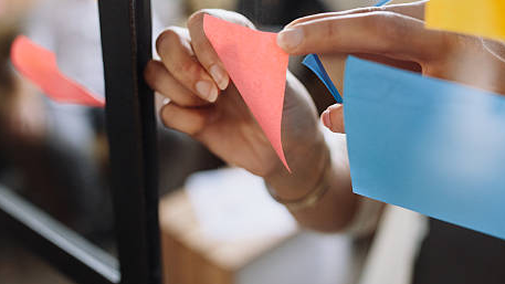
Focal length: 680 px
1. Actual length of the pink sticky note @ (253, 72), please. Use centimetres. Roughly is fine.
Based on the photo, the length of the pink sticky note @ (253, 72) is estimated at 8 centimeters.
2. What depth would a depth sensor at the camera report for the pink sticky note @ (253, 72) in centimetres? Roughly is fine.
The pink sticky note @ (253, 72) is at a depth of 30 centimeters.
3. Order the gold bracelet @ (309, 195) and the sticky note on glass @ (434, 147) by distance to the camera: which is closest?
In the comparison between the gold bracelet @ (309, 195) and the sticky note on glass @ (434, 147), the closer to the camera is the sticky note on glass.
